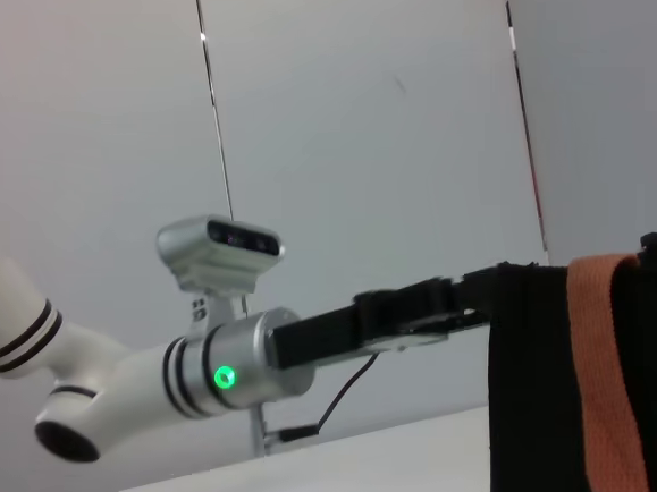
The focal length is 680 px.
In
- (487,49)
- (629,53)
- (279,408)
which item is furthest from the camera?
(487,49)

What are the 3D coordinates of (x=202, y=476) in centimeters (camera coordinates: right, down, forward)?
(-13.6, 25.0, 75.1)

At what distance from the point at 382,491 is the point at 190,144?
17.99 inches

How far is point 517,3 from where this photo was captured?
3.023 ft

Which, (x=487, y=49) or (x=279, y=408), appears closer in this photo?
(x=279, y=408)

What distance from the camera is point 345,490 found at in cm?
64.4

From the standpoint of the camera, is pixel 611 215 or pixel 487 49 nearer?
pixel 611 215

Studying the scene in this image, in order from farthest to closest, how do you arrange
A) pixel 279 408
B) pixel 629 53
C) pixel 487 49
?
pixel 487 49 > pixel 279 408 > pixel 629 53

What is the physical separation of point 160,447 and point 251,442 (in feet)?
0.339

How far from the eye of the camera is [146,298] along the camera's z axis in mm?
806

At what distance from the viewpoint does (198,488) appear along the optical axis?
2.343 ft

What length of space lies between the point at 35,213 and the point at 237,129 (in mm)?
252

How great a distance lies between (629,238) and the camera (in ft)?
2.555

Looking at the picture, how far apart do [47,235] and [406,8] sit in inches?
20.89

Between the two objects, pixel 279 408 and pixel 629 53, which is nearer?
pixel 629 53

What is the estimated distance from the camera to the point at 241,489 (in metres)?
0.690

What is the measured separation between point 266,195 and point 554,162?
374 millimetres

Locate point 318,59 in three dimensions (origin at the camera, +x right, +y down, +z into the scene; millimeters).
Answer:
(-13, -237, 872)

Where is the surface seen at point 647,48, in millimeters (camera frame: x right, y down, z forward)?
(331, -206, 720)

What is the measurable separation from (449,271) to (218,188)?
0.316 meters

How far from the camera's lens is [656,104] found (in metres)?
0.717

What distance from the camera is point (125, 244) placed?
31.73 inches

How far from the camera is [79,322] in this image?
0.783m
